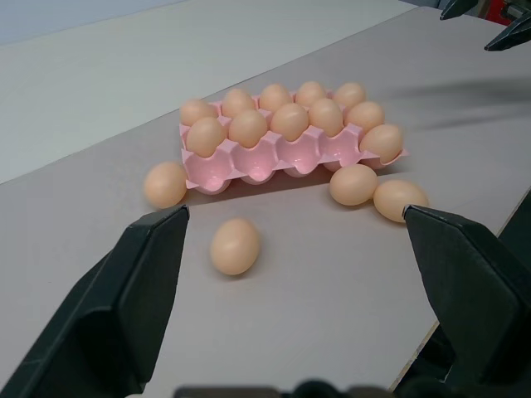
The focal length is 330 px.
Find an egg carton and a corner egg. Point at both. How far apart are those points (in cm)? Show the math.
Egg carton: at (253, 165), depth ≈ 33.0 cm
Corner egg: at (325, 114), depth ≈ 34.6 cm
Difference across the image ≈ 9.5 cm
Depth difference = 34.6 - 33.0 = 1.6 cm
Total distance = sqrt(difference across the image^2 + depth difference^2) = sqrt(9.5^2 + 1.6^2) = 9.6 cm
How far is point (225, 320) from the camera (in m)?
0.236
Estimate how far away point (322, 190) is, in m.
0.331
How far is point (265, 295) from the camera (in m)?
0.250
